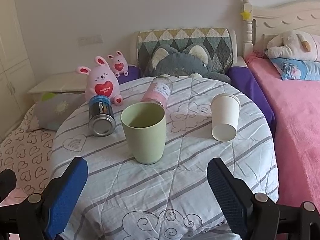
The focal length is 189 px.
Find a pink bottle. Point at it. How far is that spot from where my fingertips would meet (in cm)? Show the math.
Where the fingertips would meet: at (147, 163), depth ≈ 12.9 cm
Pink bottle: at (159, 91), depth ≈ 47.7 cm
Forward = object depth - fingertip depth = 47.7 - 12.9 = 34.8 cm
Right of the fingertips ≈ 3.3 cm
Down from the fingertips ≈ -8.5 cm
Total distance = sqrt(forward^2 + right^2 + down^2) = sqrt(34.8^2 + 3.3^2 + (-8.5)^2) = 36.0 cm
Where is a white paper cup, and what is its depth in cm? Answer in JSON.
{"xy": [225, 116], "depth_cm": 35.6}
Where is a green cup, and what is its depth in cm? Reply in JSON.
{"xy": [144, 133], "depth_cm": 29.8}
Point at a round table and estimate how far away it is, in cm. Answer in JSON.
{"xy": [168, 210], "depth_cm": 26.1}
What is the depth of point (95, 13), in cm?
142.5
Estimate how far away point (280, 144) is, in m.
0.59
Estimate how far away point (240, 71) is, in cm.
100.3
